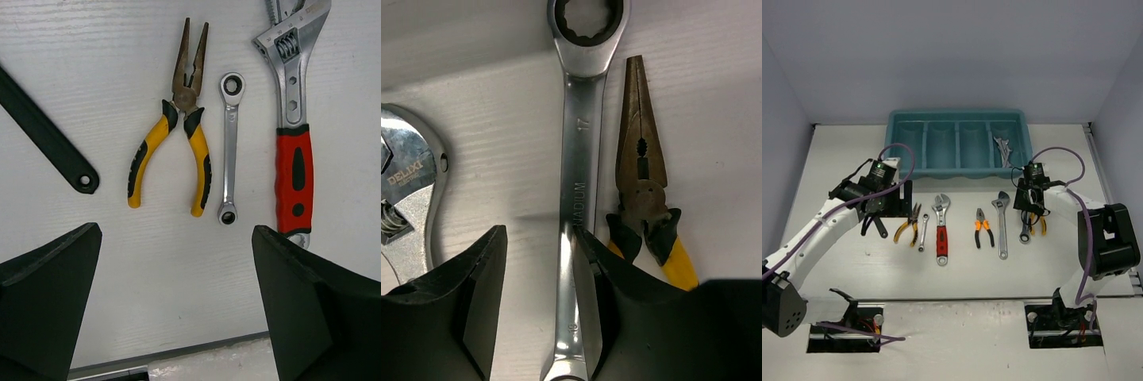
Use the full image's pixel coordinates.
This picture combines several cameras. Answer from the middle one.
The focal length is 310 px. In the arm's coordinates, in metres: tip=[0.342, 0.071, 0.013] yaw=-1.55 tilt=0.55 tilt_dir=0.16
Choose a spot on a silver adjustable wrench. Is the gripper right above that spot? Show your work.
Silver adjustable wrench: at (394, 198)
Spot straight below the gripper: (540, 222)
Gap right in the picture ≈ -0.070 m
Gap up in the picture ≈ 0.016 m
Picture right, in the arm's axes = (cos(yaw), sin(yaw)) = (cos(-1.55), sin(-1.55)) = (0.021, -1.000)
Picture up, in the arm's axes = (-sin(yaw), cos(yaw)) = (1.000, 0.021)
Move = gap right × picture right + gap up × picture up = -0.070 × (0.021, -1.000) + 0.016 × (1.000, 0.021) = (0.015, 0.070) m
Target = tip + move = (0.342, 0.071) + (0.015, 0.070) = (0.357, 0.141) m
Length of the move = √(0.015² + 0.070²) = 0.072 m
Lined up (within 0.02 m)? 0.072 ≥ 0.02, so no
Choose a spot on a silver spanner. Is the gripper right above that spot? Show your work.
Silver spanner: at (579, 159)
Spot straight below the gripper: (540, 222)
Gap right in the picture ≈ 0.019 m
Gap up in the picture ≈ 0.035 m
Picture right, in the arm's axes = (cos(yaw), sin(yaw)) = (cos(-1.55), sin(-1.55)) = (0.021, -1.000)
Picture up, in the arm's axes = (-sin(yaw), cos(yaw)) = (1.000, 0.021)
Move = gap right × picture right + gap up × picture up = 0.019 × (0.021, -1.000) + 0.035 × (1.000, 0.021) = (0.035, -0.018) m
Target = tip + move = (0.342, 0.071) + (0.035, -0.018) = (0.377, 0.053) m
Length of the move = √(0.035² + (-0.018)²) = 0.039 m
Lined up (within 0.02 m)? 0.039 ≥ 0.02, so no
